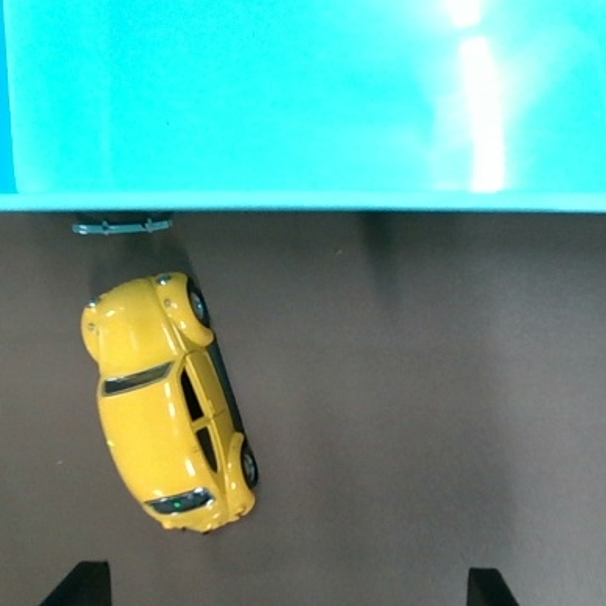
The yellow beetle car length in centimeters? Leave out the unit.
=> 10.3
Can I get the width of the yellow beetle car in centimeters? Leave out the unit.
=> 5.1
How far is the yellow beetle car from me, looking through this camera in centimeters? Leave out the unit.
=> 22.6
